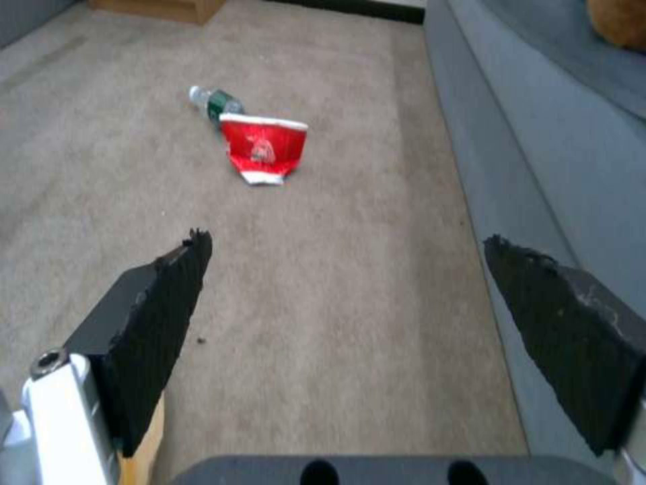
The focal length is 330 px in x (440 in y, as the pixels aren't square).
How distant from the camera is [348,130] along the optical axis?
819mm

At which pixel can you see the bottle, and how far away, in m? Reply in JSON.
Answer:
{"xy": [214, 102], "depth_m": 0.721}

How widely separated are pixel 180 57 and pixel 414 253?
2.731 feet

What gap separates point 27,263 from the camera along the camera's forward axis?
49.8 cm

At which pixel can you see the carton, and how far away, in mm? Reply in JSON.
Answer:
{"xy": [264, 146], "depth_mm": 640}

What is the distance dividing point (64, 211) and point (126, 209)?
0.323ft

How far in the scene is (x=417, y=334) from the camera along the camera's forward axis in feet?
1.61

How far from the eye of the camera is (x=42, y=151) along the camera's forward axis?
0.66 meters

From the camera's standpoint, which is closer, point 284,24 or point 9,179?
point 9,179

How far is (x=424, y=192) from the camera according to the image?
0.70 metres

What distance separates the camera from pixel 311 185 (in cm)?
67.3

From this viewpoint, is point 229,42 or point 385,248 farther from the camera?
point 229,42

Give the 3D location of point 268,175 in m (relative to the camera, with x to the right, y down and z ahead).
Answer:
(-0.112, -0.103, 0.656)

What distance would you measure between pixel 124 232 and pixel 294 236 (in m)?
0.28

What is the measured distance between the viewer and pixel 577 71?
333 mm

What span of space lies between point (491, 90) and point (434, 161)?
0.754 ft

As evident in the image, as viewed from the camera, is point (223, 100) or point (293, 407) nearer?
point (293, 407)

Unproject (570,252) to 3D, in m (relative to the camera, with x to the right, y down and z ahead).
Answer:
(0.241, 0.006, 0.321)

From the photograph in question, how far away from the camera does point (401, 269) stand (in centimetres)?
56.2
